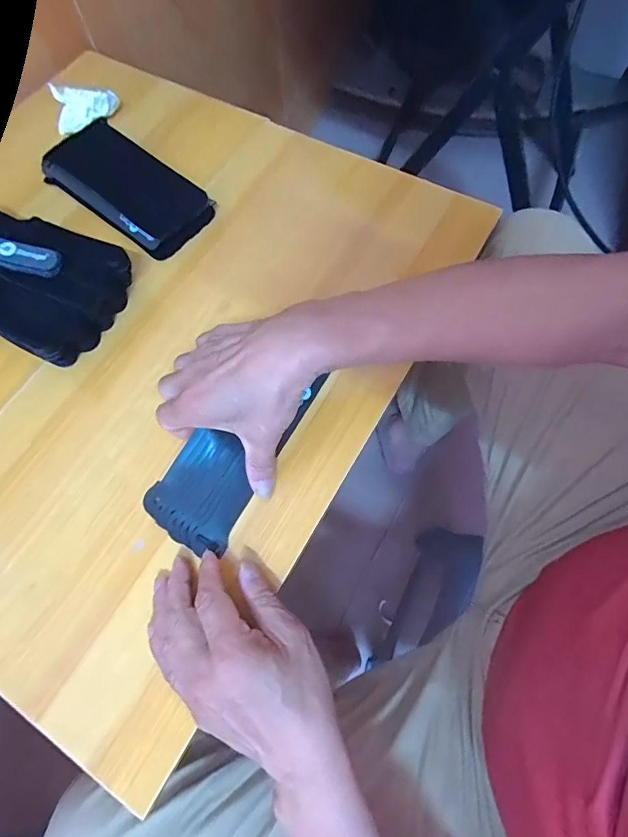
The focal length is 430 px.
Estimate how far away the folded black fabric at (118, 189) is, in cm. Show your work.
Endpoints: (62, 140), (194, 236)
Real size ~ 17.6 cm
Size in pixels = sqrt((194 - 62)**2 + (236 - 140)**2) = 163 px
Distance from the camera = focal length * real size / size in pixels = 430 * 17.6 / 163 = 46.4 cm
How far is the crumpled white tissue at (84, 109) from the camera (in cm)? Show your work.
Endpoints: (53, 97), (119, 98)
Real size ~ 7.8 cm
Size in pixels = sqrt((119 - 53)**2 + (98 - 97)**2) = 66 px
Distance from the camera = focal length * real size / size in pixels = 430 * 7.8 / 66 = 50.8 cm
